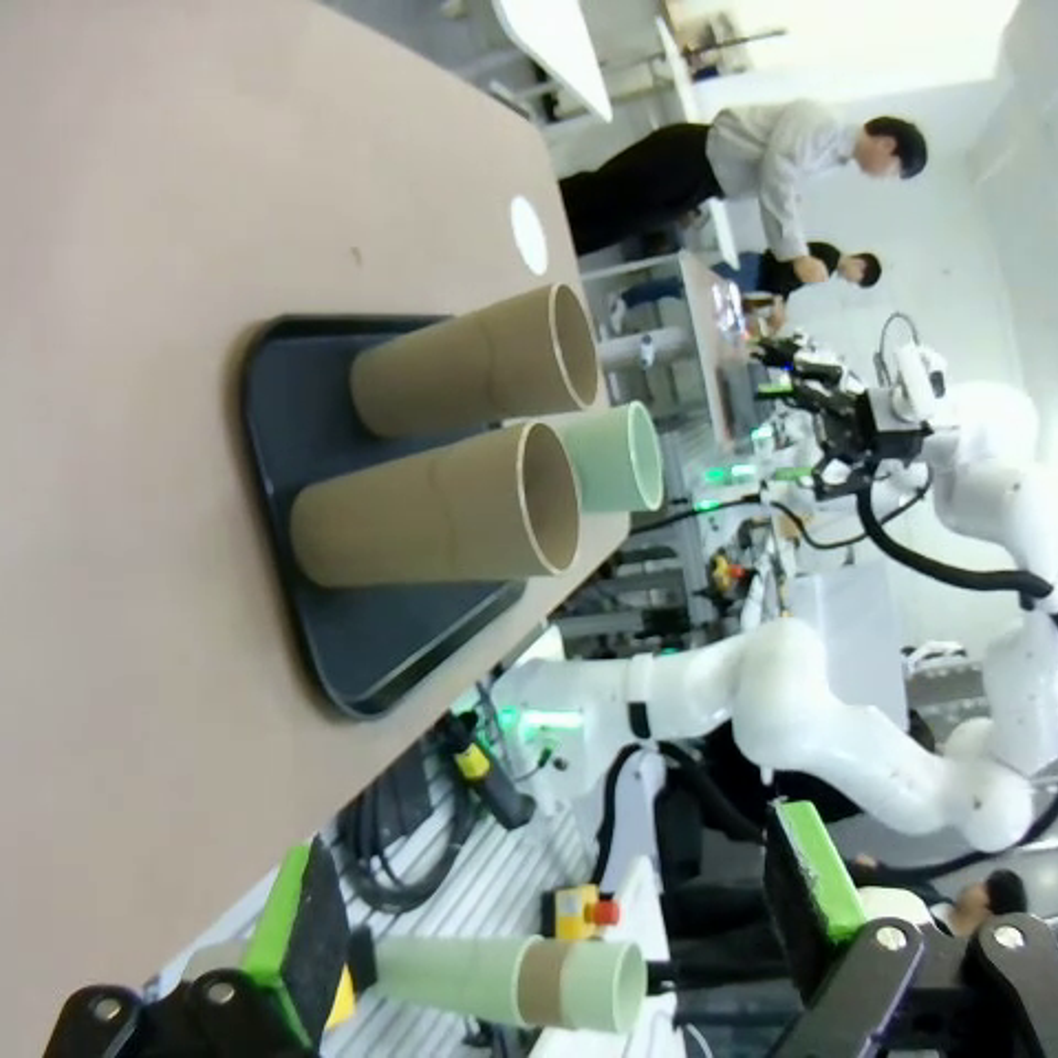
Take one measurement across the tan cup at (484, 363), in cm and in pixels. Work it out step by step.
Real size ≈ 17.1 cm
Endpoints: (350, 390), (593, 342)
Size in the image = √((593 - 350)² + (390 - 342)²) = 248 px
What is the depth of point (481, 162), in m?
0.824
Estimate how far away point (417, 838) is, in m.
0.802
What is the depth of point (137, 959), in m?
0.316
